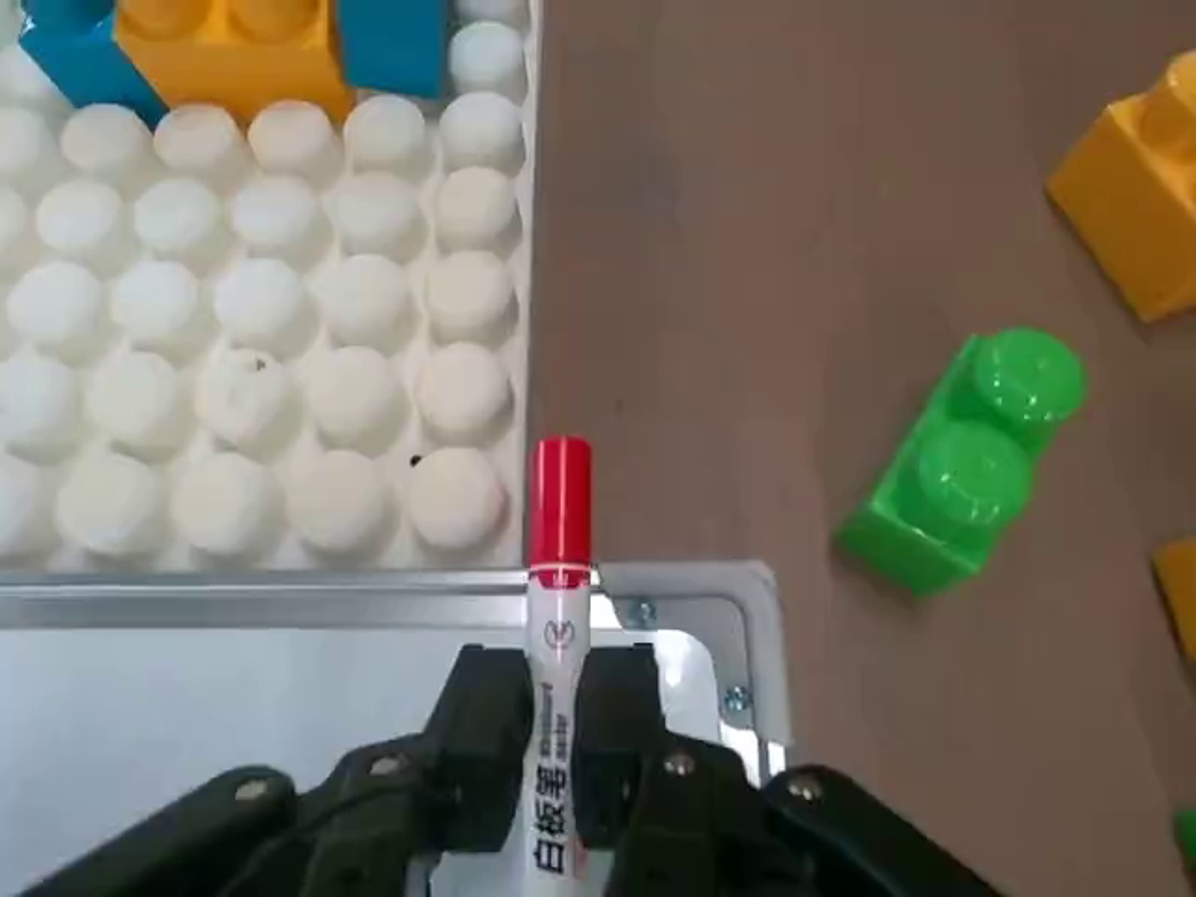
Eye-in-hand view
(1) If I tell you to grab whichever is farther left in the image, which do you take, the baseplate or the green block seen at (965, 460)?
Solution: The baseplate.
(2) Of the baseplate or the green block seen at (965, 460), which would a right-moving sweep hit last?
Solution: The green block.
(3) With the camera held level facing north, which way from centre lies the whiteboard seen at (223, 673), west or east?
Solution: West.
